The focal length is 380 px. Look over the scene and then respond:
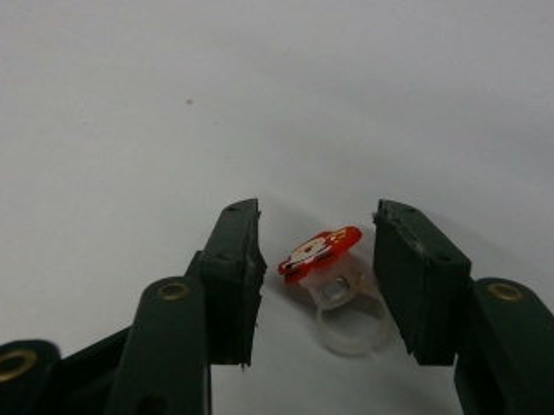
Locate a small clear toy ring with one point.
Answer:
(334, 300)

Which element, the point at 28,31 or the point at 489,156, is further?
the point at 28,31

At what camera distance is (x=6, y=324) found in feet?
0.398

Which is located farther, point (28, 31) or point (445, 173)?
point (28, 31)

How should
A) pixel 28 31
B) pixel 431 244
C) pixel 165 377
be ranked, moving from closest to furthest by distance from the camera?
pixel 165 377
pixel 431 244
pixel 28 31

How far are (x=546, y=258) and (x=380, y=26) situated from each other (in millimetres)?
93

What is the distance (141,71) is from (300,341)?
0.363 ft

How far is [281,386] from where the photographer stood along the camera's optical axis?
10.5 centimetres

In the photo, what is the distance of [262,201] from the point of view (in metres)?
0.121

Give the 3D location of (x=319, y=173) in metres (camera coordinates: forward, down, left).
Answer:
(0.120, -0.011, -0.014)

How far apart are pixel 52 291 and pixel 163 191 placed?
0.047m

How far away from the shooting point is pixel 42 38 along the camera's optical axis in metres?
0.151

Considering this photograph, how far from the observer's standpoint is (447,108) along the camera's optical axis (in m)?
0.120

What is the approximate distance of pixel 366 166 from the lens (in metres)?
0.119

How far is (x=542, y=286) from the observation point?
103 mm

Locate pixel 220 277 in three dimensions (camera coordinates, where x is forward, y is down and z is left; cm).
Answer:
(6.3, 1.2, 0.9)

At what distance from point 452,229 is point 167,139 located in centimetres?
9.7

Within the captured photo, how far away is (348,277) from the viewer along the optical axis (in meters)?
0.097
